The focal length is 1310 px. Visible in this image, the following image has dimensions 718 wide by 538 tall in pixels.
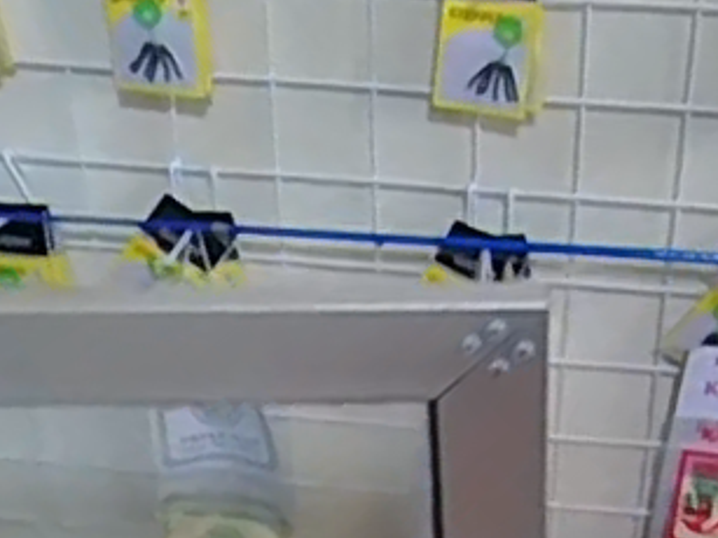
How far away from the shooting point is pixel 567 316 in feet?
2.583

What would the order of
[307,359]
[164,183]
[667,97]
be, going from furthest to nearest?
[164,183]
[667,97]
[307,359]

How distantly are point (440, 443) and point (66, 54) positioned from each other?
481mm

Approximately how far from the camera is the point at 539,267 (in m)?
0.763

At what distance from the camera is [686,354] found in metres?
0.770

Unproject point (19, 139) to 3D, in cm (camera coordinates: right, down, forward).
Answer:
(-19.5, -7.5, 79.3)

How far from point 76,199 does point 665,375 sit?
14.41 inches

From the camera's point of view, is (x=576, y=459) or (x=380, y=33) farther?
(x=576, y=459)

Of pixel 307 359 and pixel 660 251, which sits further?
pixel 660 251

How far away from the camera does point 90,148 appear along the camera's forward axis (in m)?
0.788

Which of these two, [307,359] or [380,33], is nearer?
[307,359]

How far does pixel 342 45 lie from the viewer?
0.728m

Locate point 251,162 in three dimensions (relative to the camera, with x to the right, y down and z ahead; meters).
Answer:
(-0.061, -0.061, 0.771)

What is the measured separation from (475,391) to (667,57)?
1.341 ft

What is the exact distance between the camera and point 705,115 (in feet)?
2.318

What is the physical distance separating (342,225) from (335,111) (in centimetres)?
6.8

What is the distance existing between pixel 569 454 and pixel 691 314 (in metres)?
0.145

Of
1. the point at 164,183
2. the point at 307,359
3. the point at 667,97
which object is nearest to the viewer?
the point at 307,359

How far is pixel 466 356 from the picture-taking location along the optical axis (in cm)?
33.0

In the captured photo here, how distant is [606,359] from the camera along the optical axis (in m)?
0.796

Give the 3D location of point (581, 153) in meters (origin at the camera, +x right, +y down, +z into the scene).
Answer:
(0.124, -0.065, 0.730)

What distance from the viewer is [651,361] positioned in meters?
0.785

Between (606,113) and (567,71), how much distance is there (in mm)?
33
